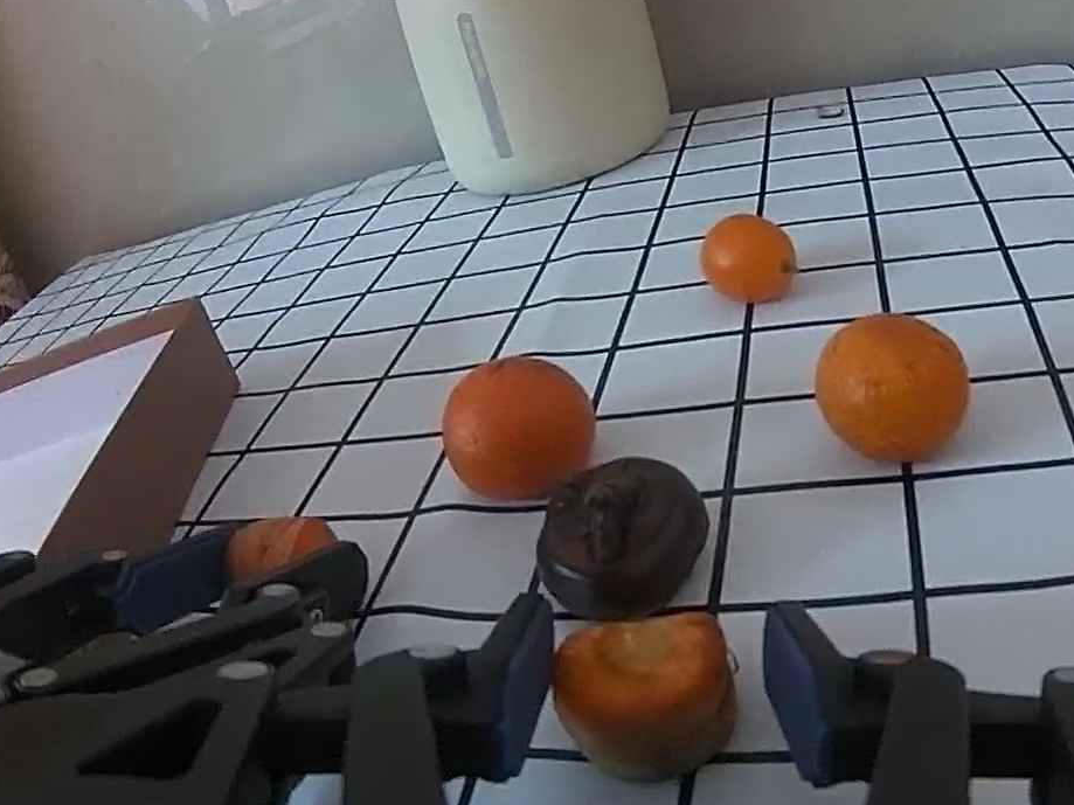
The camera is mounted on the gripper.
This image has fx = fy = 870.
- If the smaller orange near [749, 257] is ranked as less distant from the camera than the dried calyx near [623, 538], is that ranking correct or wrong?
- Wrong.
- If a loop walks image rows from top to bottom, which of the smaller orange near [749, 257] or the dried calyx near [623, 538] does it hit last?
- The dried calyx.
